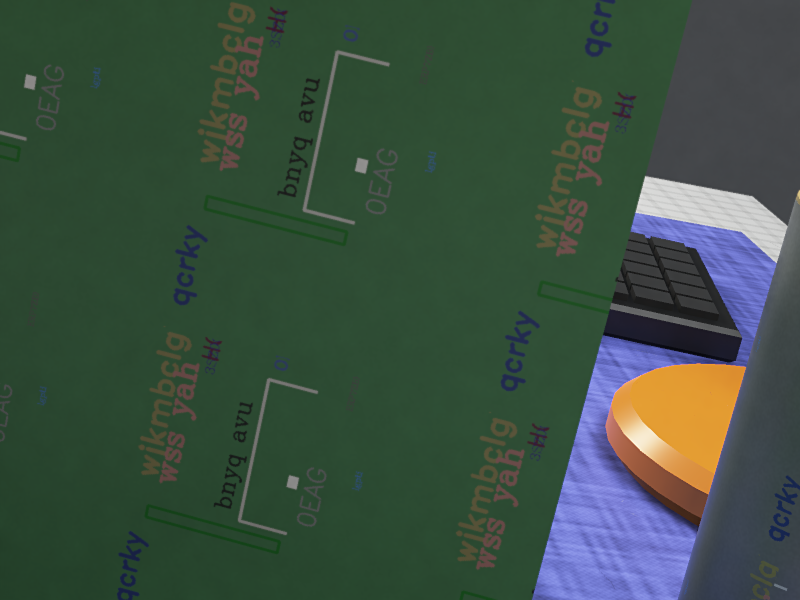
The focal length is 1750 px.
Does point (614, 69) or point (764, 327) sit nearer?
point (614, 69)

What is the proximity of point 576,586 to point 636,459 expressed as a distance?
0.280ft

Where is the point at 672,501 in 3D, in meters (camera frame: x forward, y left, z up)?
(0.538, -0.084, -0.062)

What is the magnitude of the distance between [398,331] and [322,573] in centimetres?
4.4

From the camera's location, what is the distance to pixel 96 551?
290 millimetres

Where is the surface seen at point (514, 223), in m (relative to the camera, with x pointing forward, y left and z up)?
(0.264, -0.017, 0.012)

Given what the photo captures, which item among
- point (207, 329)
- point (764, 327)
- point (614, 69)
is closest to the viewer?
point (614, 69)

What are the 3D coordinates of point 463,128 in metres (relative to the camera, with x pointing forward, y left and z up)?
(0.262, -0.010, 0.026)

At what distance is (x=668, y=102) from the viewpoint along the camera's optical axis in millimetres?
3465

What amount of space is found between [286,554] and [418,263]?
0.054 m

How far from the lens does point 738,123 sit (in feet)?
11.195

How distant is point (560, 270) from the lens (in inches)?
10.44

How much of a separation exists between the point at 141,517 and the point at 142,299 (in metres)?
0.037

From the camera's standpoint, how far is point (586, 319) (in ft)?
0.875

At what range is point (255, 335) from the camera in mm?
276

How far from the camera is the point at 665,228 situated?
0.916 m

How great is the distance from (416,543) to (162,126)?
7.8cm

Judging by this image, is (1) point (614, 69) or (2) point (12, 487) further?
(2) point (12, 487)

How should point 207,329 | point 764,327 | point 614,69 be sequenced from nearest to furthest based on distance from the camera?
point 614,69 < point 207,329 < point 764,327

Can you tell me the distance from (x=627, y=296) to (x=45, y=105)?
0.464 meters

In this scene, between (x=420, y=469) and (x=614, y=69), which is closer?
(x=614, y=69)

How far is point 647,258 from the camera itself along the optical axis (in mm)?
774

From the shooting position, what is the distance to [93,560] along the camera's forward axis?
0.291 m
